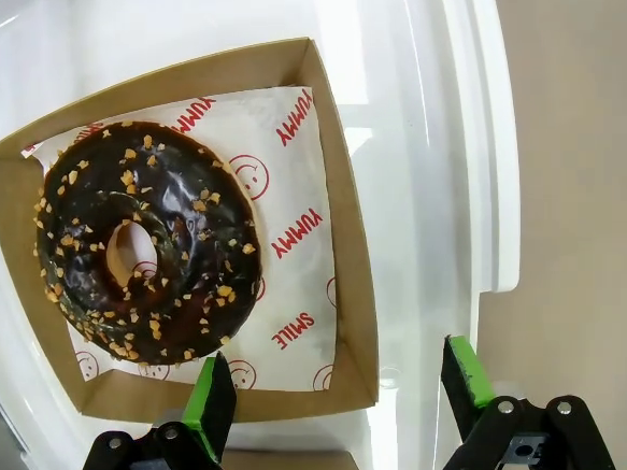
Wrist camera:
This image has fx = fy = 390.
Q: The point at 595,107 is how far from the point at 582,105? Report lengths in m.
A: 0.008
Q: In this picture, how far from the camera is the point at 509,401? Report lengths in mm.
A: 93
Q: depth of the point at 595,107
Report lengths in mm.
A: 136
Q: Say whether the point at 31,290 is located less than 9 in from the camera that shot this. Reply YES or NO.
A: YES
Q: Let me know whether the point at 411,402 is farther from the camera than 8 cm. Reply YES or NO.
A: YES
